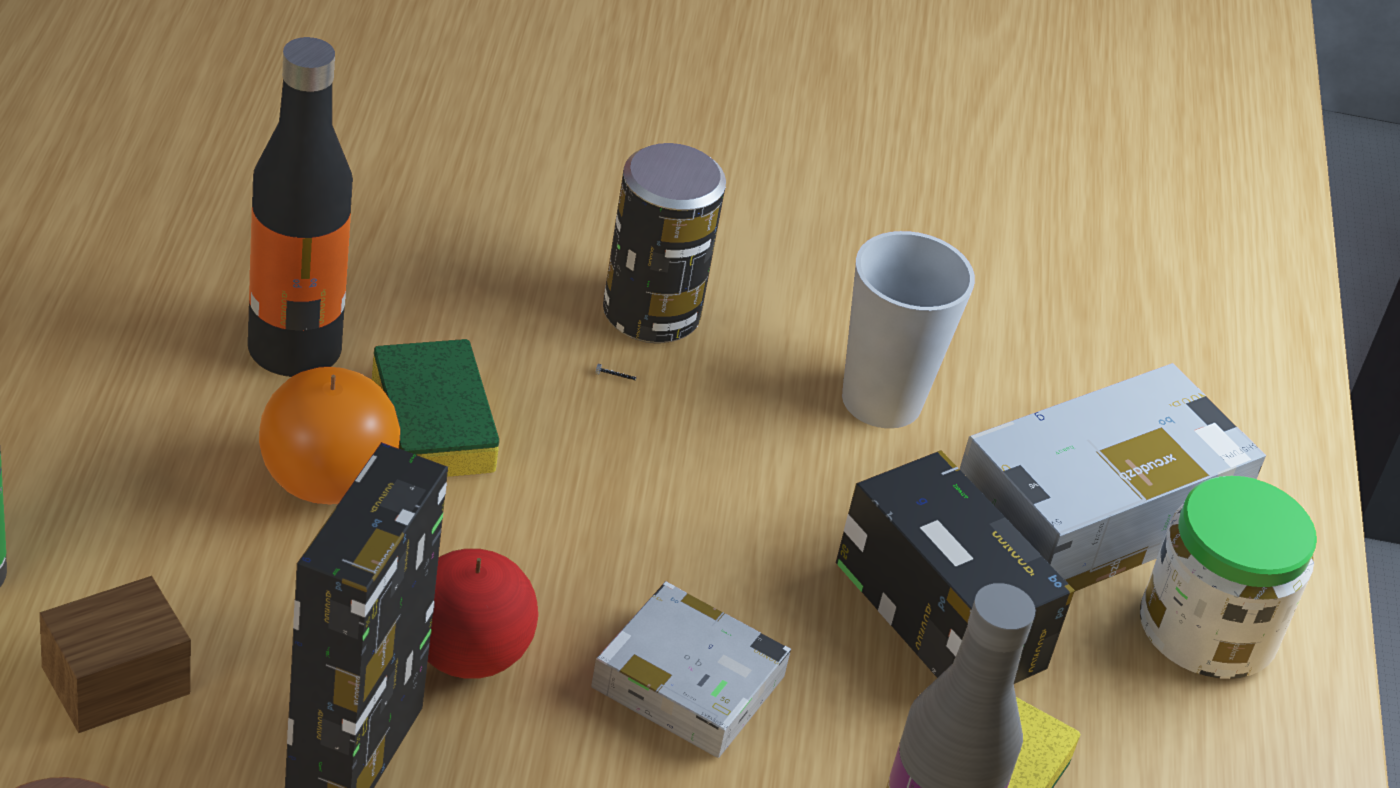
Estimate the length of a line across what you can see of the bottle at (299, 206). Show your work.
Actual size ≈ 5.9 cm
Opposite edges: (252, 204), (350, 209)
Size in pixels = sqrt((350 - 252)^2 + (209 - 204)^2) = 98 px
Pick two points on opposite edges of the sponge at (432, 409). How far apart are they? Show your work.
Actual size ≈ 5.9 cm
Opposite edges: (398, 420), (485, 394)
Size in pixels = sqrt((485 - 398)^2 + (420 - 394)^2) = 91 px
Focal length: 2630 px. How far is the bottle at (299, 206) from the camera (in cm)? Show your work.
Distance = focal length * actual size / size in pixels = 2630 * 5.9 / 98 = 158.3 cm
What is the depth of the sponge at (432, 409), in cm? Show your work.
Distance = focal length * actual size / size in pixels = 2630 * 5.9 / 91 = 170.5 cm
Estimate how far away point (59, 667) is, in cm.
143.0
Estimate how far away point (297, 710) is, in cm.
136.1
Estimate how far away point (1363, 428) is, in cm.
294.4
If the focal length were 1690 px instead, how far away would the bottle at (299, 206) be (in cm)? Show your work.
Distance = focal length * actual size / size in pixels = 1690 * 5.9 / 98 = 101.7 cm
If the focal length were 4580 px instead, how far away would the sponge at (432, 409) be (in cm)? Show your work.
Distance = focal length * actual size / size in pixels = 4580 * 5.9 / 91 = 296.9 cm
